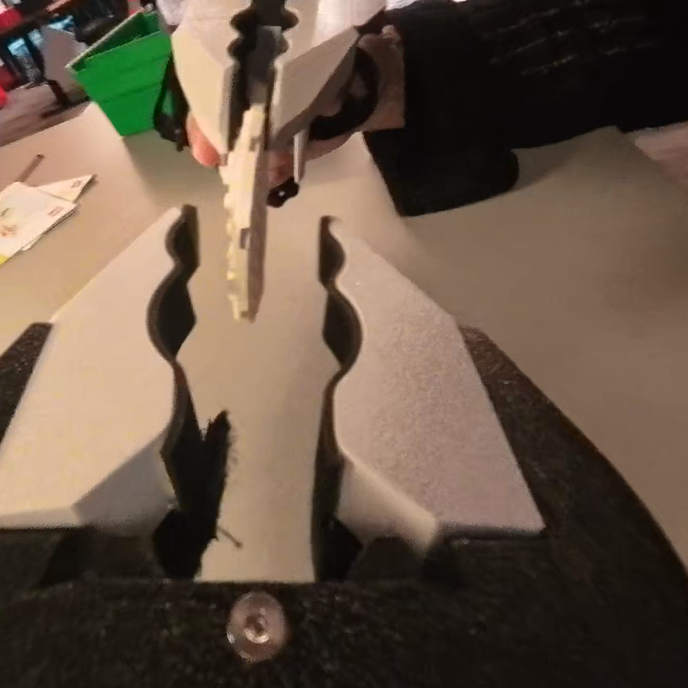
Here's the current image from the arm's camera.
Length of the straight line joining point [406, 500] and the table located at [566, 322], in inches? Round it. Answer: 7 in.
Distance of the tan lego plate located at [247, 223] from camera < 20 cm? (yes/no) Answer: Yes.
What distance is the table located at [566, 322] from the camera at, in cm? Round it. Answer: 24 cm.
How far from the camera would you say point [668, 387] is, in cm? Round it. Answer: 21 cm.
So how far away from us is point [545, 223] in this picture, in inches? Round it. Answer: 11 in.
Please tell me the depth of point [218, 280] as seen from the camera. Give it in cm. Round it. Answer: 32 cm.
